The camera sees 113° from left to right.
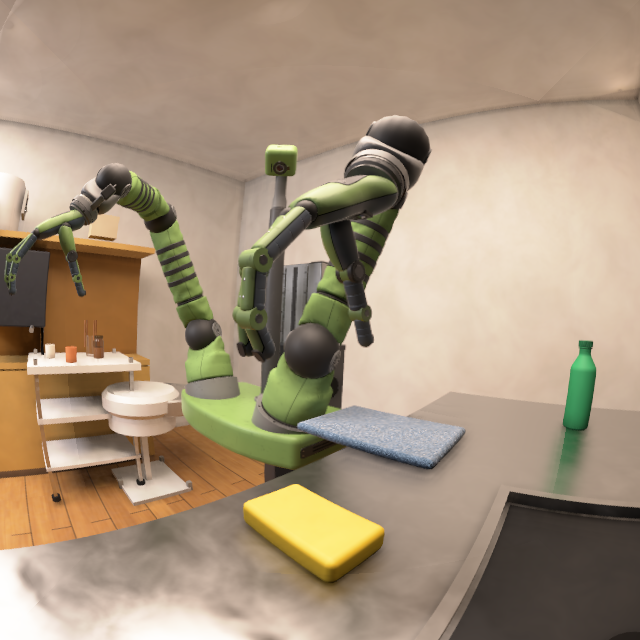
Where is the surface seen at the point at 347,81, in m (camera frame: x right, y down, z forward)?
(0.170, -1.475, 1.624)

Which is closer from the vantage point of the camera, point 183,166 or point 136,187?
point 136,187

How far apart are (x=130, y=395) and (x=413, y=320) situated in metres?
1.800

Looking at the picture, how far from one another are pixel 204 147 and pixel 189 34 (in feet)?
4.543

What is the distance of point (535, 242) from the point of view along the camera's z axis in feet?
5.119

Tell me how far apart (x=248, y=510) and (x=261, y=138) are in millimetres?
2735

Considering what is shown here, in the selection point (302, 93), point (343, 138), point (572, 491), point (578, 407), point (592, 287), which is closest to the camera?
point (572, 491)

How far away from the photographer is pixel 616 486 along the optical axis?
0.283 m

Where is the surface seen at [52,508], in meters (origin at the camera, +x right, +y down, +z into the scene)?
(-1.496, 1.054, 1.151)

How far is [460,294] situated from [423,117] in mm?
1300

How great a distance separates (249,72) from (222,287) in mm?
2127

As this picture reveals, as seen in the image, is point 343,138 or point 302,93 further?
point 343,138

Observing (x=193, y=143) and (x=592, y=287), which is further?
(x=193, y=143)

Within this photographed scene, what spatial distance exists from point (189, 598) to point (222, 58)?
2.156 metres

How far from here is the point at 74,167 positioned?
76.04 inches

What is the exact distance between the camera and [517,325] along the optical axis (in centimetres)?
163.7

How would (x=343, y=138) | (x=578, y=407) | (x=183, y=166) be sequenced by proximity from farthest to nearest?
(x=183, y=166)
(x=343, y=138)
(x=578, y=407)

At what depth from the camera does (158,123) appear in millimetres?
2004

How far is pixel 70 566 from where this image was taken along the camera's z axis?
16.0 centimetres

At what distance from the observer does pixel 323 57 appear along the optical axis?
4.624 feet

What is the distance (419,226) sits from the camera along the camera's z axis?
2.054 m

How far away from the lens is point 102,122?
1824 mm

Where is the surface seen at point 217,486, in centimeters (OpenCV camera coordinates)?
(-66.9, 108.7, 185.3)
